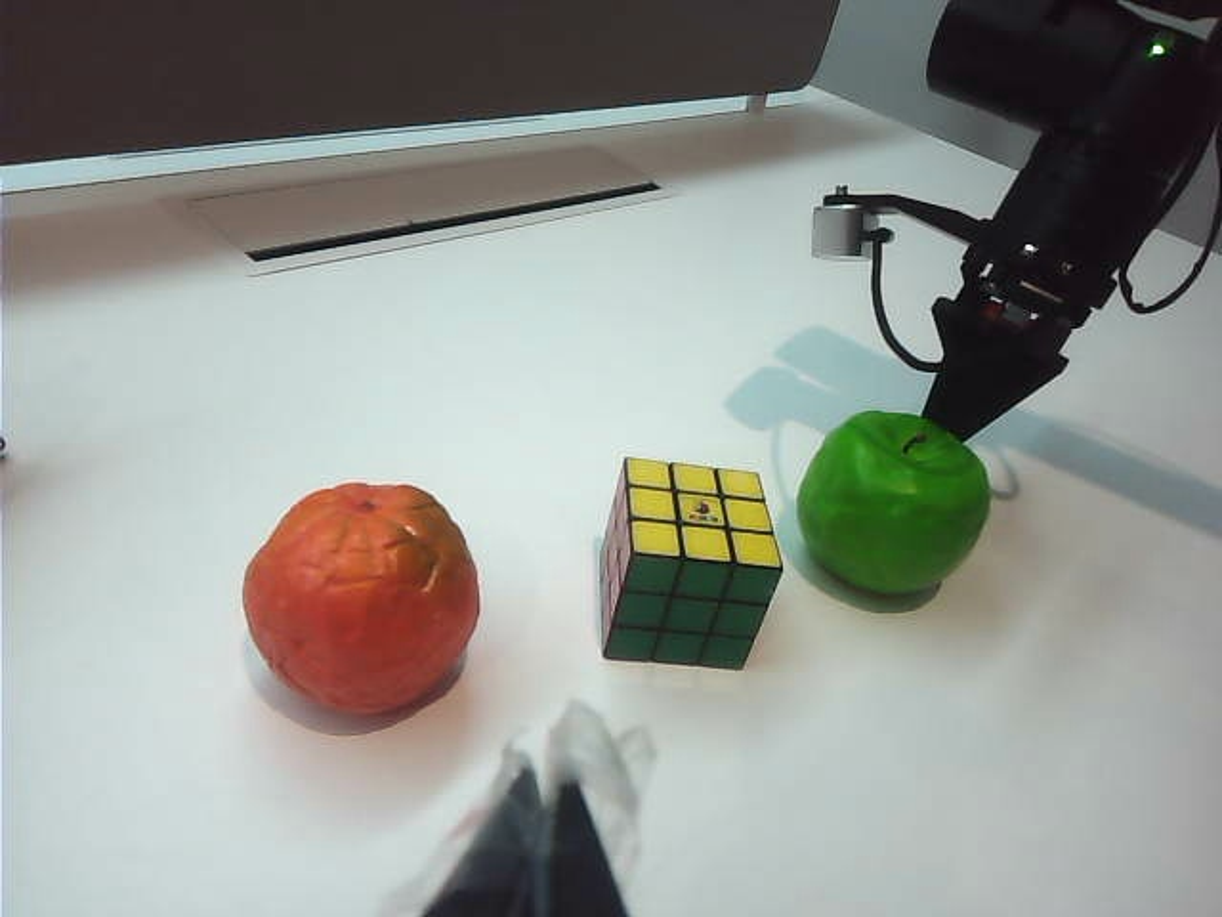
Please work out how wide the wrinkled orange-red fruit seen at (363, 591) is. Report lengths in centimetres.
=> About 7.2 cm.
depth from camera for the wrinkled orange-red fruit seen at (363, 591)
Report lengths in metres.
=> About 0.260 m.
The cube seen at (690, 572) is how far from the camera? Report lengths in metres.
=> About 0.312 m.
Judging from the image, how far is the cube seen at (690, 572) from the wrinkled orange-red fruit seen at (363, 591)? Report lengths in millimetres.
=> About 114 mm.
